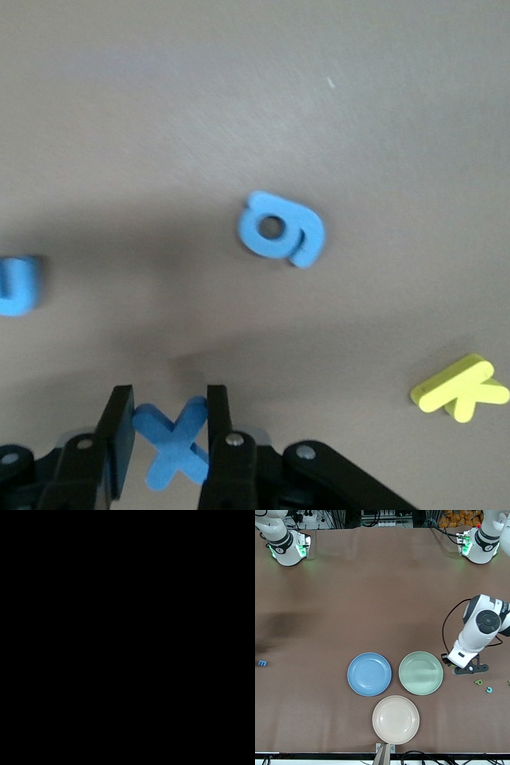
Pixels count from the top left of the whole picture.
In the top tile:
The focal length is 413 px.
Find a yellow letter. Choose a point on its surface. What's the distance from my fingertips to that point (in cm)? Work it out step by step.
Where the fingertips would meet: at (169, 406), depth ≈ 16.4 cm
Yellow letter: at (460, 388), depth ≈ 16.7 cm
Forward = object depth - fingertip depth = 16.7 - 16.4 = 0.3 cm
Right of the fingertips ≈ 11.9 cm
Down from the fingertips ≈ -0.6 cm
Total distance = √(forward² + right² + down²) = √(0.3² + 11.9² + (-0.6)²) = 11.9 cm
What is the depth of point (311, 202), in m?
0.162
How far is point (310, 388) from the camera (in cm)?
17.6
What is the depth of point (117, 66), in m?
0.155
